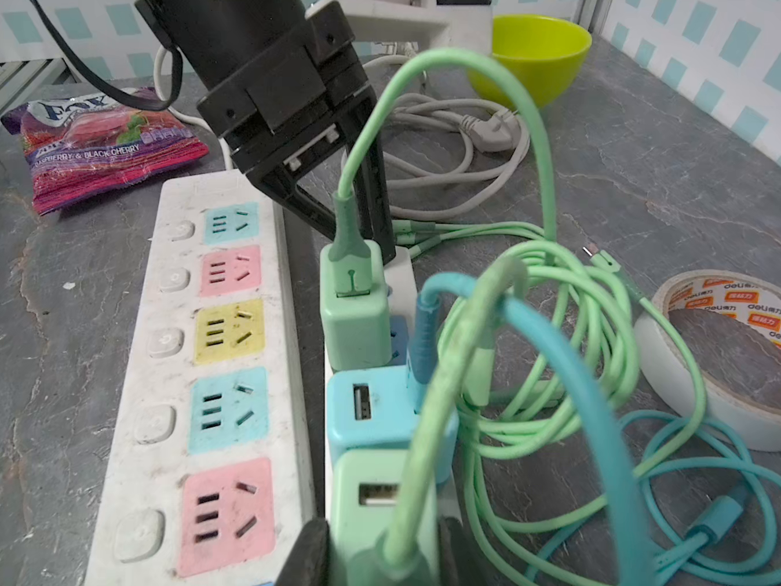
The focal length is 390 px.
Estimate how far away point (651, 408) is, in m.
0.20
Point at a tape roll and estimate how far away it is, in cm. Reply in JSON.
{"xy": [738, 296], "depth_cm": 22.2}
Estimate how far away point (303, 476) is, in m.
0.16
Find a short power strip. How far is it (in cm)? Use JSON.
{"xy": [205, 504], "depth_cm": 14.9}
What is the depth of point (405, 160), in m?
0.35
